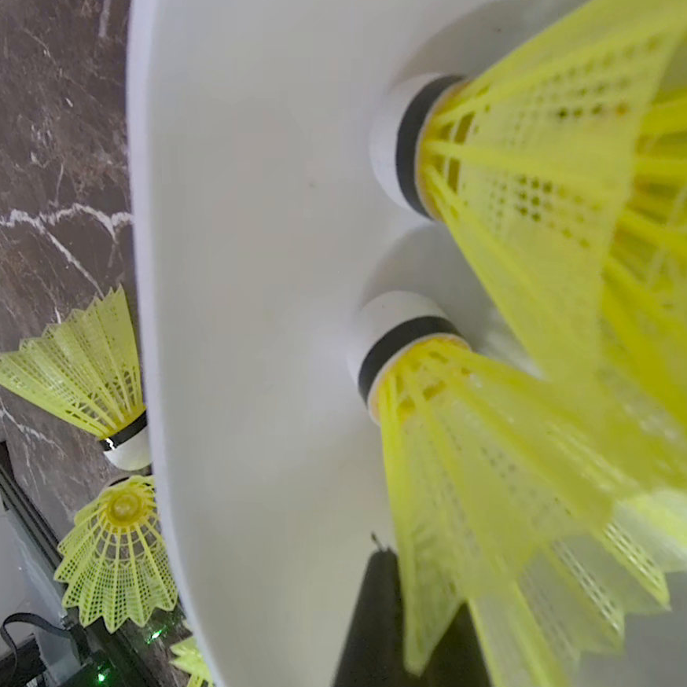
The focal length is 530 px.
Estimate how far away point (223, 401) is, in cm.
10.9
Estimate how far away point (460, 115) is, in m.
0.082
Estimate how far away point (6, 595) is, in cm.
65.2
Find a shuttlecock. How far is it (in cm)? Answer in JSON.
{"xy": [75, 370], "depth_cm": 23.0}
